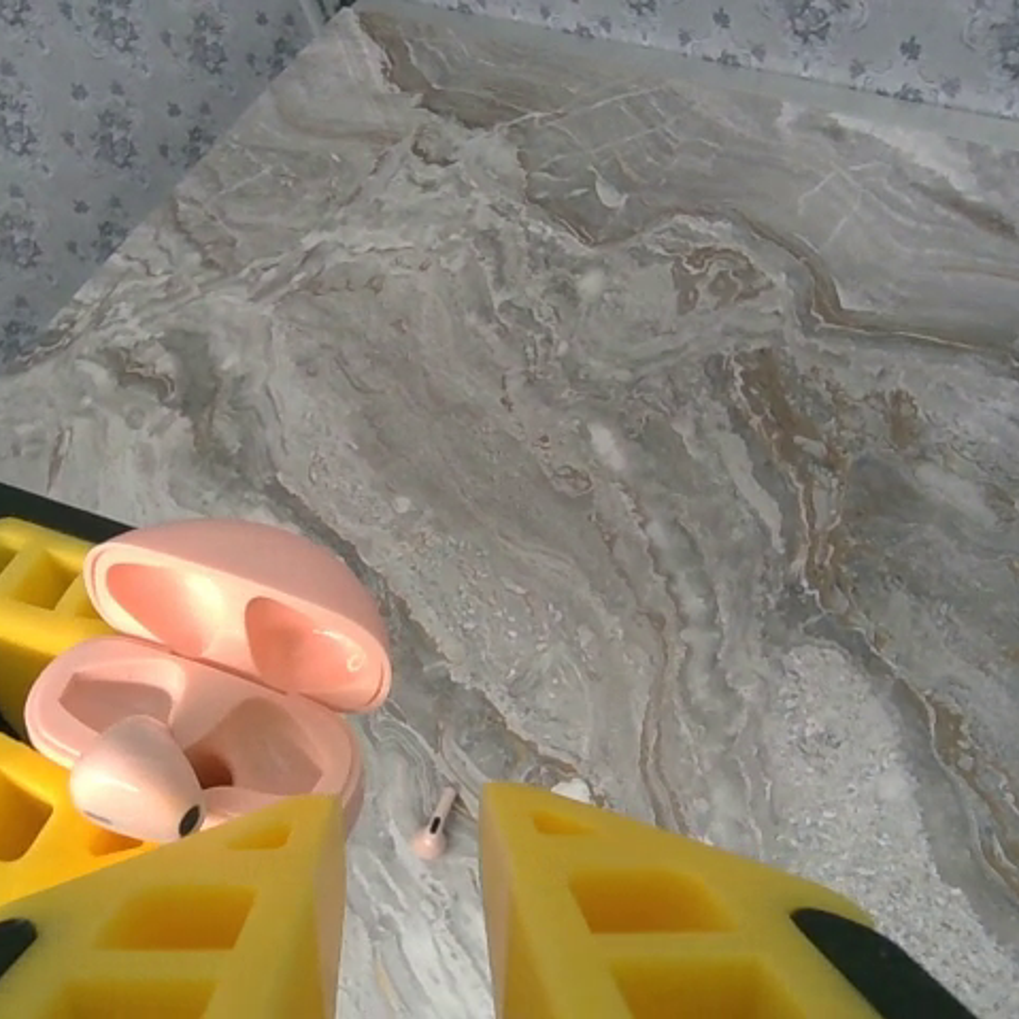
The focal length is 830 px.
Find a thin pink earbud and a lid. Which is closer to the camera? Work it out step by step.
Thin pink earbud: pixel (428, 845), depth ≈ 37.5 cm
Lid: pixel (254, 600), depth ≈ 11.2 cm
Compare the depths: 11.2 < 37.5
Closer to the camera: lid
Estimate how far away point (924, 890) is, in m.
0.310
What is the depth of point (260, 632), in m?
0.114
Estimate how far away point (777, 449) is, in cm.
40.5
